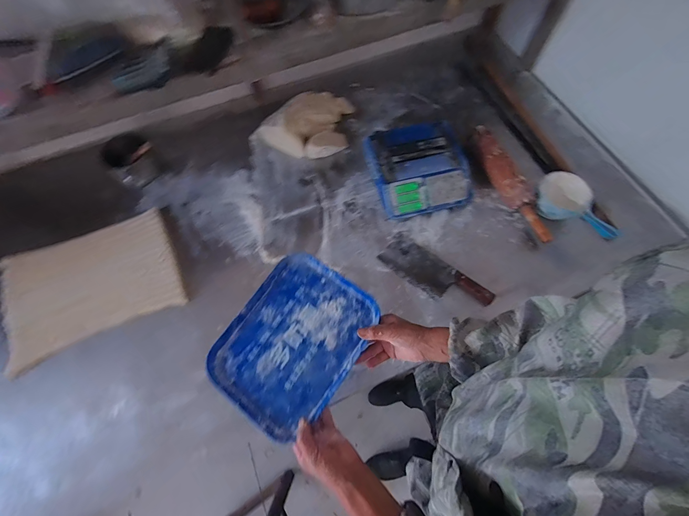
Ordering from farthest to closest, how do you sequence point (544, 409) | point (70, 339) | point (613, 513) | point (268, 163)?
point (268, 163), point (70, 339), point (544, 409), point (613, 513)

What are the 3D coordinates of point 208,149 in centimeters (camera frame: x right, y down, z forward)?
(-45.7, -36.5, 100.7)

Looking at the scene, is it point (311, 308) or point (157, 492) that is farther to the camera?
point (157, 492)

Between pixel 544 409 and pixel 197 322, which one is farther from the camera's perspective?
pixel 197 322

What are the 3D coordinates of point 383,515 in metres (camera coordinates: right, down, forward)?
(0.056, 0.369, 0.427)

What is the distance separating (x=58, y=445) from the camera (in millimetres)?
698

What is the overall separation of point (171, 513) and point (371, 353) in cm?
148.1

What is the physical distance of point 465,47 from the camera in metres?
0.976

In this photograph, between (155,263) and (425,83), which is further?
(425,83)

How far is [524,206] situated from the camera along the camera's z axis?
835 mm

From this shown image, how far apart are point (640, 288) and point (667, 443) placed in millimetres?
110

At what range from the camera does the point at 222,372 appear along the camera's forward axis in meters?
0.552

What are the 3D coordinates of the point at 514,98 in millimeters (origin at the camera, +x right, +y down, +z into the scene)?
(553, -519, 970)

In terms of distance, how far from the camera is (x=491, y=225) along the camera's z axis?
34.01 inches

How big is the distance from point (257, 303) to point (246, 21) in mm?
667

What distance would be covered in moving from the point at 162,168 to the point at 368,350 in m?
0.936

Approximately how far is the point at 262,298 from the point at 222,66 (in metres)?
0.588

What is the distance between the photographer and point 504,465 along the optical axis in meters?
0.262

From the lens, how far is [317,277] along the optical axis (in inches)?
23.40

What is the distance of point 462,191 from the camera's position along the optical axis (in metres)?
0.853

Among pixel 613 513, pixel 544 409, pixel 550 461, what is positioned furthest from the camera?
pixel 544 409

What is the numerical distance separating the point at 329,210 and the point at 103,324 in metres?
0.674

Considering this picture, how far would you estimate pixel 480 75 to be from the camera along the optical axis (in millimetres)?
1001
